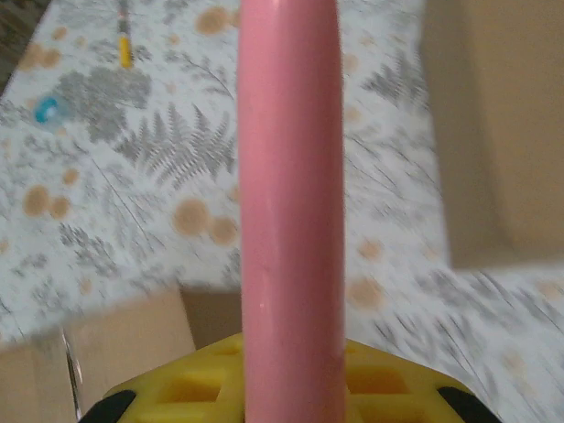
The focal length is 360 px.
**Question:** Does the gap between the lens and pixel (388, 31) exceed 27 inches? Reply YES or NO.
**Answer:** NO

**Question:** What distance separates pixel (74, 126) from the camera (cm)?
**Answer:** That's 44.5 centimetres.

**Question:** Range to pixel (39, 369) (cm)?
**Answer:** 18.4 centimetres.

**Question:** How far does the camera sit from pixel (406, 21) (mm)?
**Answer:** It's roughly 357 millimetres from the lens.

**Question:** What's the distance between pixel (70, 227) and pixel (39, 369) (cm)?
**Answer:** That's roughly 26.3 centimetres.

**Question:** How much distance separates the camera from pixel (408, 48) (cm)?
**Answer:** Close to 35.0 centimetres.

